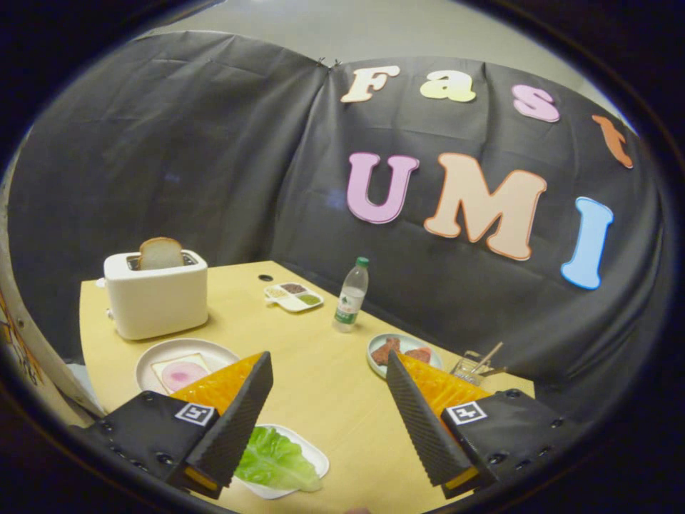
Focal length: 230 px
the white toaster at column 157, row 295 observed depth ... 0.322 m
depth at the spot at pixel column 402, row 109 ... 0.716 m
the wooden table at column 317, row 385 z-depth ... 0.382 m
camera range to the white plate at column 151, row 356 ... 0.265 m
the small divided dish at column 292, row 295 range from camera ... 0.711 m
which nearer the spot at pixel column 481, row 170 vs the spot at pixel column 416, row 136 ... the spot at pixel column 481, row 170
closer to camera (the spot at pixel column 481, row 328 vs the spot at pixel column 400, row 109) ... the spot at pixel column 481, row 328
depth reading for the spot at pixel column 392, row 118 ... 0.746 m
